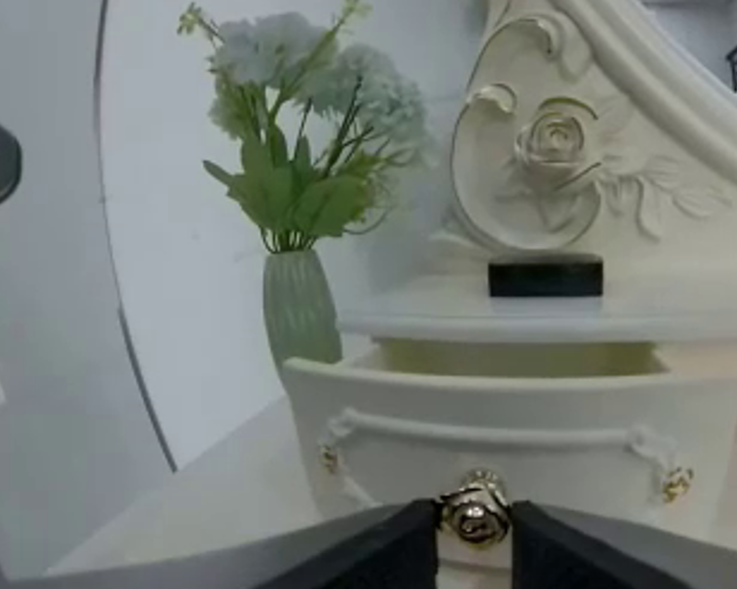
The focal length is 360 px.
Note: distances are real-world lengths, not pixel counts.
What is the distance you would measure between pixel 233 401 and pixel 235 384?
0.121 feet

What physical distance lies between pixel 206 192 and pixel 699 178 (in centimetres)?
54.1

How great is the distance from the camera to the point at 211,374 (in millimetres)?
576

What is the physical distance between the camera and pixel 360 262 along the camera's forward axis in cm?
38.0

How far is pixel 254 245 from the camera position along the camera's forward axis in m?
0.463

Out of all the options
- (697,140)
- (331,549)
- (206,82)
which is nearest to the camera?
(331,549)

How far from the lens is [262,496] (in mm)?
208

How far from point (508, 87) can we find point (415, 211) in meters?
0.135

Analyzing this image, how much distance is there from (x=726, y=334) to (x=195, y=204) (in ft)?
1.879

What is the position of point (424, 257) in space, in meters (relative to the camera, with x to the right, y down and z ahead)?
(0.049, -0.033, 0.317)

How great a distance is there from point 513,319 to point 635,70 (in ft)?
0.693

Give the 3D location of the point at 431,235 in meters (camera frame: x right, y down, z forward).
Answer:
(0.054, -0.052, 0.310)

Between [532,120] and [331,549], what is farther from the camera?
[532,120]

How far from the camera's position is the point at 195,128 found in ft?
1.540

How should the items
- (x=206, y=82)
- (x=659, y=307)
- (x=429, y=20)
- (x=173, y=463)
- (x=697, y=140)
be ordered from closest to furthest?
(x=659, y=307) → (x=697, y=140) → (x=429, y=20) → (x=206, y=82) → (x=173, y=463)

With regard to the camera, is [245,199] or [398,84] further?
[245,199]

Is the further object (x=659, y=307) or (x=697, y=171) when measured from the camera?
(x=697, y=171)

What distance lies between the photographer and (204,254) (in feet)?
1.682

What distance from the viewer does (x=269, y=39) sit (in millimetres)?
191

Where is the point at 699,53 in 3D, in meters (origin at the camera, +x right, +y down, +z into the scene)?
(0.249, -0.210, 0.184)

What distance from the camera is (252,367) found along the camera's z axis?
0.526m

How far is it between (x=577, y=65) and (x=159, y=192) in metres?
0.560

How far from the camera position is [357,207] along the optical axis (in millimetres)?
268
